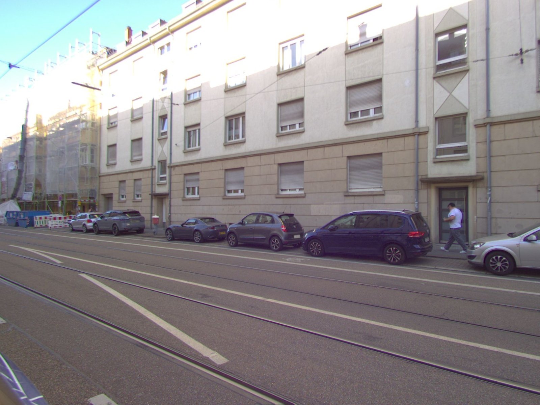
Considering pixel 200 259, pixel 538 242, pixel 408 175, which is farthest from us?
pixel 408 175

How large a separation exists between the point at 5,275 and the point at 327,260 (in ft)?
28.4

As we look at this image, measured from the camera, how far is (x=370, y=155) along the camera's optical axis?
49.6 ft

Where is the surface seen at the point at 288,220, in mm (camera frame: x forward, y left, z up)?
(13783, -740, -725)

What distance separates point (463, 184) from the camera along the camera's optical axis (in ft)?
41.1

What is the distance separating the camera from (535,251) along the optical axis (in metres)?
8.11

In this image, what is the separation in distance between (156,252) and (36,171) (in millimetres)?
36767

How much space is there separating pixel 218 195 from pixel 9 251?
10920mm

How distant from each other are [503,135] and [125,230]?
65.9 ft

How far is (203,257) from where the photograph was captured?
1115 cm

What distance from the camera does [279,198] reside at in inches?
710

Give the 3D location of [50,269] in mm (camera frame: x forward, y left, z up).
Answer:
(8431, 5431, -1621)

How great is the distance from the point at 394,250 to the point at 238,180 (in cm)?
1183

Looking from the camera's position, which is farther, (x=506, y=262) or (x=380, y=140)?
(x=380, y=140)

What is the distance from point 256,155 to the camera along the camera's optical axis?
19153 mm

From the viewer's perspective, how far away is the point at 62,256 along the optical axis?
1103 cm

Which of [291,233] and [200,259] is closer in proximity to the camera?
[200,259]

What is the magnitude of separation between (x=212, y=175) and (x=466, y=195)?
14.3 metres

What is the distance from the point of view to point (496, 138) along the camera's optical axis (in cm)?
1190

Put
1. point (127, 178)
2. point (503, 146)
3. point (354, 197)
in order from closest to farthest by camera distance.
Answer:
point (503, 146) < point (354, 197) < point (127, 178)

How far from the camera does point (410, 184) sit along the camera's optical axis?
45.1ft

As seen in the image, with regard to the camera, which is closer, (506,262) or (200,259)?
(506,262)

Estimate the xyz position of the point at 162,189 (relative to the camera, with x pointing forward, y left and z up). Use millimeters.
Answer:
(25134, 7992, 923)
